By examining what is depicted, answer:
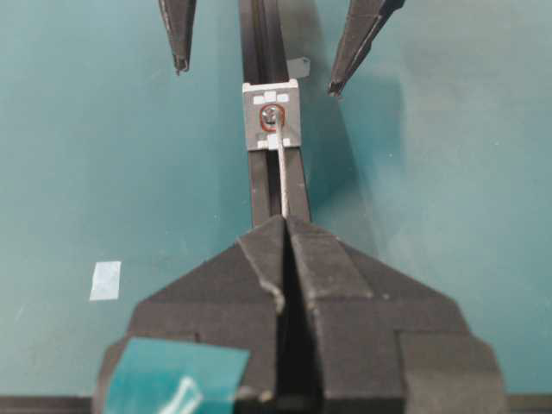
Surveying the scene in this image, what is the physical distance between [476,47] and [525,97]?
46mm

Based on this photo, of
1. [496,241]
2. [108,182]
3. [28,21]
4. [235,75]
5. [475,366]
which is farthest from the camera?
[28,21]

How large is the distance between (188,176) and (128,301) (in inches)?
2.57

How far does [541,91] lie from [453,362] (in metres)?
0.243

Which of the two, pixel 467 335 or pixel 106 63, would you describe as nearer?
pixel 467 335

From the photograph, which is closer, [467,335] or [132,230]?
[467,335]

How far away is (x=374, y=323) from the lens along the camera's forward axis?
0.264 feet

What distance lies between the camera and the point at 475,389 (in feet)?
0.228

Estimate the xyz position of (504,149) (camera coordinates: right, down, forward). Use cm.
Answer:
(10.4, -2.9, 25.0)

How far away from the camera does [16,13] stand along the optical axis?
13.53 inches

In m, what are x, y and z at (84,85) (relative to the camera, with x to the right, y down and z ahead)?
(-0.098, -0.068, 0.293)

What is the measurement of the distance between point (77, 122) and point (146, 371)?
22.8cm

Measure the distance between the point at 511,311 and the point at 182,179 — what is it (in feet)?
0.465

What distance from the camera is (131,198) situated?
0.239 meters

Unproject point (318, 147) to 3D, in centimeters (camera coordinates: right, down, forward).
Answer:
(2.1, -3.1, 25.6)

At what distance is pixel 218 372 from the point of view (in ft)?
0.229

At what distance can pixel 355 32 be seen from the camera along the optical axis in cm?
18.2

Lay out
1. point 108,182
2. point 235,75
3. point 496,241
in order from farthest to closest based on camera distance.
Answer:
point 235,75, point 108,182, point 496,241

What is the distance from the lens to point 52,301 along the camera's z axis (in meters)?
0.208

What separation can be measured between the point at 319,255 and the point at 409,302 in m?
0.027

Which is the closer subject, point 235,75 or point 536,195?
point 536,195

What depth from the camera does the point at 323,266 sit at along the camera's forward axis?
0.333 feet

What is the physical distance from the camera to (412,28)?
0.316 meters
